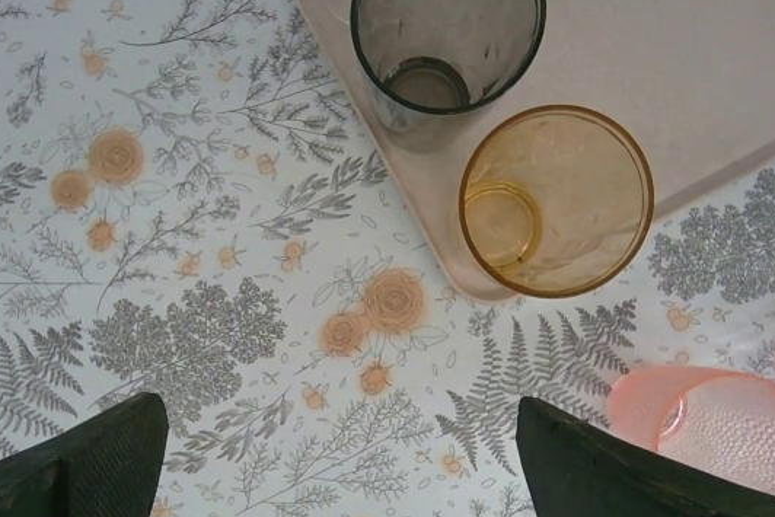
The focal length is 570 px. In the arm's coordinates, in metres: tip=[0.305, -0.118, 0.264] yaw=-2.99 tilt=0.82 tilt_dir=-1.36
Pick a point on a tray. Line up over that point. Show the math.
Tray: at (704, 70)
Going straight down, the gripper lands at: (365, 342)
Error right in the image ≈ 0.221 m
Error up in the image ≈ 0.179 m
Image right, in the arm's axes = (cos(yaw), sin(yaw)) = (cos(-2.99), sin(-2.99)) = (-0.989, -0.151)
Image up, in the arm's axes = (-sin(yaw), cos(yaw)) = (0.151, -0.989)
Move = error right × image right + error up × image up = 0.221 × (-0.989, -0.151) + 0.179 × (0.151, -0.989) = (-0.192, -0.210) m
Goal = tip + move = (0.305, -0.118) + (-0.192, -0.210) = (0.113, -0.328) m
Length of the move = √((-0.192)² + (-0.210)²) = 0.285 m
Already lined up (within 0.02 m)? 0.285 ≥ 0.02, so no
